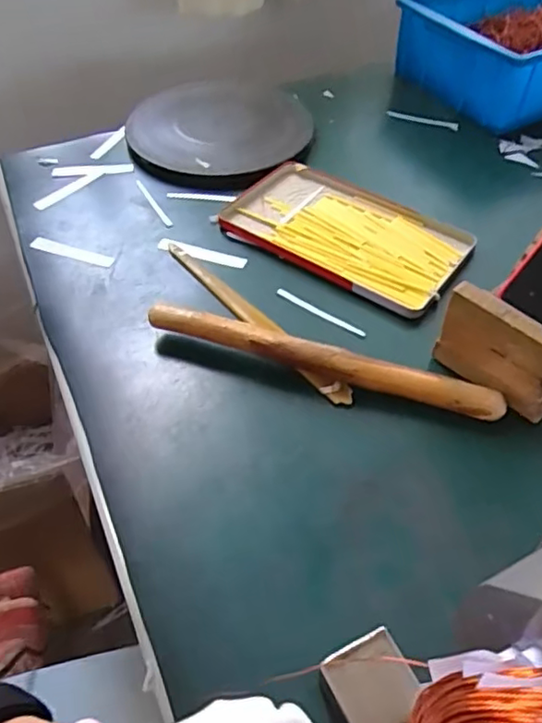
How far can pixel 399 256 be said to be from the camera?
1.672ft

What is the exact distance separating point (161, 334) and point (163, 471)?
0.116 metres

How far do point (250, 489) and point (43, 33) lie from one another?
1051 mm

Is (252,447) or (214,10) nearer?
(252,447)

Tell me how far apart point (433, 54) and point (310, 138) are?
0.191 meters

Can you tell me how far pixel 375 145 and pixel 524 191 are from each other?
194 millimetres

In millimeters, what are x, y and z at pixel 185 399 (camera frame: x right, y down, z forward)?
(-59, 25, 414)

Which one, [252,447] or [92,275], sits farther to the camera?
[92,275]

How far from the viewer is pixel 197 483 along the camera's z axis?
1.239 feet

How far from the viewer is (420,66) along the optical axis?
68.5 centimetres

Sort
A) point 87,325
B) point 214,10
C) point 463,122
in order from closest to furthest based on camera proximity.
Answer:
point 87,325 → point 463,122 → point 214,10

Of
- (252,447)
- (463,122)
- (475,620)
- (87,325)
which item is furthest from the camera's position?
(463,122)

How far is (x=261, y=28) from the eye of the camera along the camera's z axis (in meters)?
0.965

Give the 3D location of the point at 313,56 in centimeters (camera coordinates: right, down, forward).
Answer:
(7.3, -53.8, 104.4)

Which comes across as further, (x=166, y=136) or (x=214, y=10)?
(x=214, y=10)

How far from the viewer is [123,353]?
0.441 m

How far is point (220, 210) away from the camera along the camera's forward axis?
0.542 metres

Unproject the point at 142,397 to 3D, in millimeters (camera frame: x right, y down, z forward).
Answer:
(-88, 23, 412)

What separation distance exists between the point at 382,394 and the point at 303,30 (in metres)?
0.822

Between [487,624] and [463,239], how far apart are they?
0.365 m

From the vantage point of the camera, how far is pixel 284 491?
0.374 m

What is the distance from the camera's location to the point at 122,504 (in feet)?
1.205

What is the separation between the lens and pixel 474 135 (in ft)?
2.114
